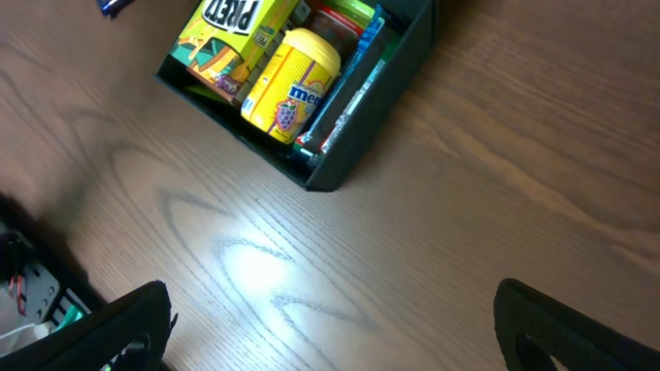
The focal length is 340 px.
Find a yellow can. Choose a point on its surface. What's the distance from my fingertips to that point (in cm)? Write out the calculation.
Where the fingertips would meet: at (326, 306), depth ≈ 9.5 cm
Yellow can: at (301, 71), depth ≈ 27.9 cm
Ahead = object depth − fingertip depth = 27.9 − 9.5 = 18.4 cm
Right of the fingertips ≈ -2.1 cm
Down from the fingertips ≈ -12.8 cm
Straight-line distance = √(ahead² + right² + down²) = √(18.4² + (-2.1)² + (-12.8)²) = 22.5 cm
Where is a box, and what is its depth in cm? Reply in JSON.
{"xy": [324, 178], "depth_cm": 29.4}
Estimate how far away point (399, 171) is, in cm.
32.9
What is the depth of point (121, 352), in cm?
8.5
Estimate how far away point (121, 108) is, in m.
0.437
